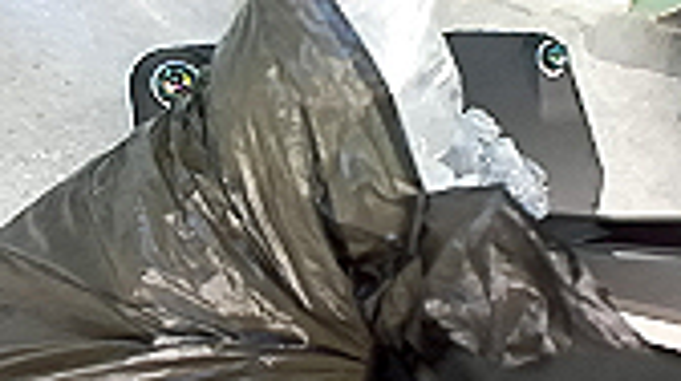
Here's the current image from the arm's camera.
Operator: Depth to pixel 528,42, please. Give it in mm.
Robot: That's 559 millimetres.
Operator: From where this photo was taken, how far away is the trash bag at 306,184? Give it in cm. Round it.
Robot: It's roughly 12 centimetres from the lens.
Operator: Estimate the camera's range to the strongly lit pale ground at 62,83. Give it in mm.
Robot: Somewhere near 605 millimetres.
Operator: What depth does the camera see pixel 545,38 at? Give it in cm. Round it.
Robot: I'd estimate 56 centimetres.
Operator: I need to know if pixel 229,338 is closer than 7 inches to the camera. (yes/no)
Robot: Yes
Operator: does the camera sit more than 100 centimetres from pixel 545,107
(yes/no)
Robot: No
